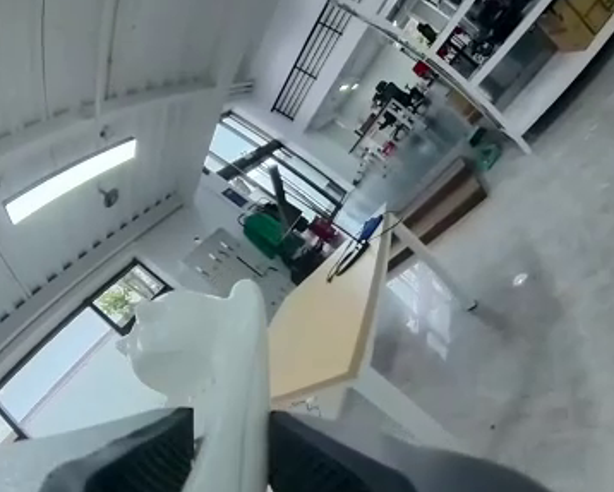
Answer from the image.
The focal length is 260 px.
How far away does the spot at pixel (222,258) sit from the point where this was shot? Report lengths in feet. Digits only.
9.8
Camera distance of the spot at pixel (203,84)? Report lengths in feet. Digits only.
8.0
For the spot at pixel (359,273) and the spot at pixel (36,393), whose distance to the camera is larger?
spot at pixel (36,393)
what depth is the spot at pixel (206,201) at
Report lengths in feet. Digits only.
13.3
Along the viewing direction, how far away is the spot at pixel (57,222)? Report lengths in feet. Digits only.
5.5
Length of the straight line joining the spot at pixel (359,273) and the spot at pixel (36,393)? Report lengths in feet. Digits only.
10.5
What's the distance from my viewpoint to the spot at pixel (11,270)? Report lengths in feet. Digits only.
4.3
